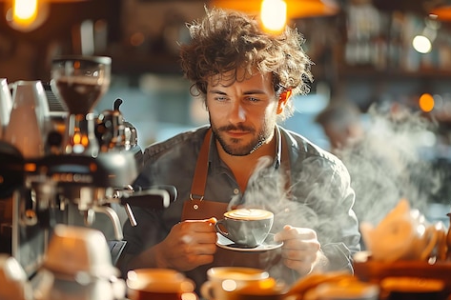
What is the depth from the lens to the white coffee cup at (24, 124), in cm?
204.5
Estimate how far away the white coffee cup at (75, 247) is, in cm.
171.6
